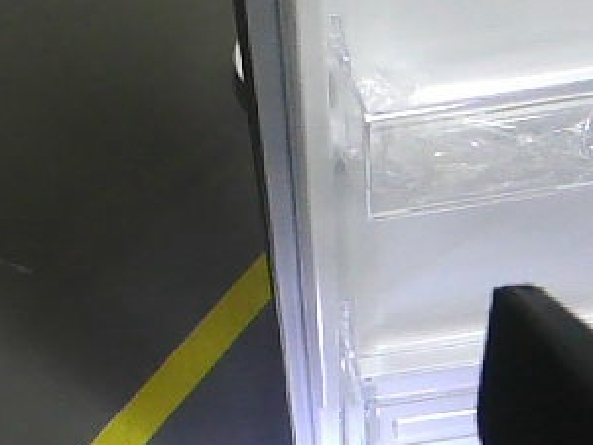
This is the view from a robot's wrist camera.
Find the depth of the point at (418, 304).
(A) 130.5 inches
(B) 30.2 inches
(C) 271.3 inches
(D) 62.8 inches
B
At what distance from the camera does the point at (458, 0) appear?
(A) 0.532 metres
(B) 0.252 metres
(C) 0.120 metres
A
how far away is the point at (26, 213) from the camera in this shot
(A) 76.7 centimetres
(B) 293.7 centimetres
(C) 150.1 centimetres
C
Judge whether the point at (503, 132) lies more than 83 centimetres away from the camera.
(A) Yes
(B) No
B
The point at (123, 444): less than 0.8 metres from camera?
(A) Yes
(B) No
B
